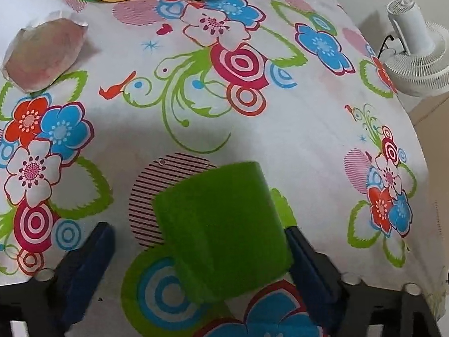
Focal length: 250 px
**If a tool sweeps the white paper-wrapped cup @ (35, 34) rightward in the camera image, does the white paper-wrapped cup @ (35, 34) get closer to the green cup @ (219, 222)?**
Yes

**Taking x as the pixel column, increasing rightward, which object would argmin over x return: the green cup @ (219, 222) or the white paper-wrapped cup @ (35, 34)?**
The white paper-wrapped cup

